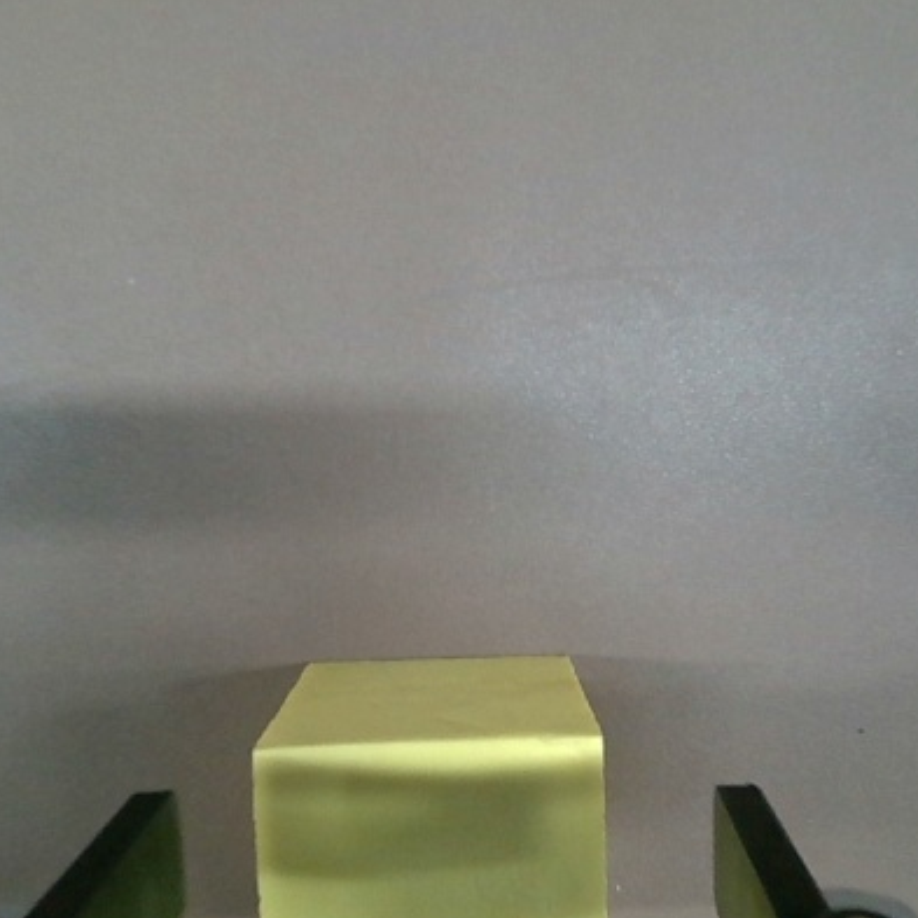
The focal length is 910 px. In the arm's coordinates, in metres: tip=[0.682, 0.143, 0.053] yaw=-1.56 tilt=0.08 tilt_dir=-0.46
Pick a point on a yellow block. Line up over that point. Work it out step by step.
Yellow block: at (430, 835)
Where the gripper would land: (450, 799)
Gap right in the image ≈ -0.003 m
Gap up in the image ≈ 0.000 m
Image right, in the arm's axes = (cos(yaw), sin(yaw)) = (cos(-1.56), sin(-1.56)) = (0.011, -1.000)
Image up, in the arm's axes = (-sin(yaw), cos(yaw)) = (1.000, 0.011)
Move = gap right * image right + gap up * image up = -0.003 * (0.011, -1.000) + 0.000 * (1.000, 0.011) = (0.000, 0.003) m
Target = tip + move = (0.682, 0.143) + (0.000, 0.003) = (0.682, 0.146) m
Distance to move = sqrt(0.000^2 + 0.003^2) = 0.003 m
Lined up before the move (within 0.02 m)? 0.003 < 0.02, so yes
